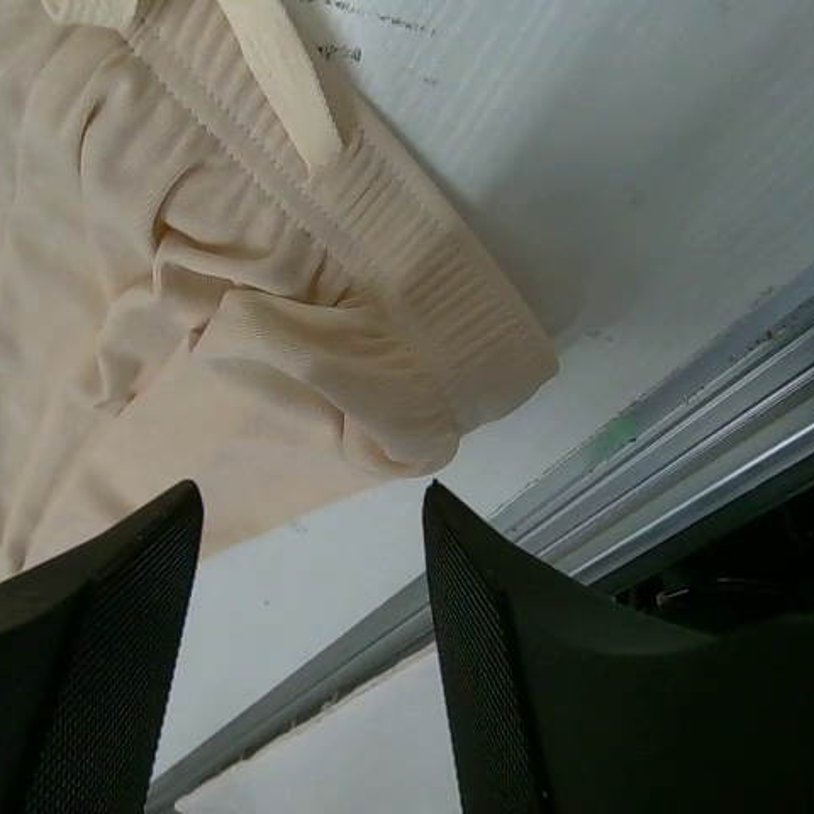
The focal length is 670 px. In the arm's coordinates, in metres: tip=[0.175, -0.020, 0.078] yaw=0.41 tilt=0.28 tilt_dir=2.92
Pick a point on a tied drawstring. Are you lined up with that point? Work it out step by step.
Tied drawstring: at (263, 29)
Where the gripper would land: (342, 401)
Offset right in the picture ≈ -0.027 m
Offset up in the picture ≈ 0.079 m
Picture right, in the arm's axes = (cos(yaw), sin(yaw)) = (cos(0.41), sin(0.41)) = (0.917, 0.399)
Picture up, in the arm's axes = (-sin(yaw), cos(yaw)) = (-0.399, 0.917)
Move = offset right * picture right + offset up * picture up = -0.027 * (0.917, 0.399) + 0.079 * (-0.399, 0.917) = (-0.056, 0.062) m
Goal = tip + move = (0.175, -0.020) + (-0.056, 0.062) = (0.119, 0.042) m
Length of the move = sqrt((-0.056)^2 + 0.062^2) = 0.084 m
Lined up (within 0.02 m)? 0.084 >= 0.02, so no
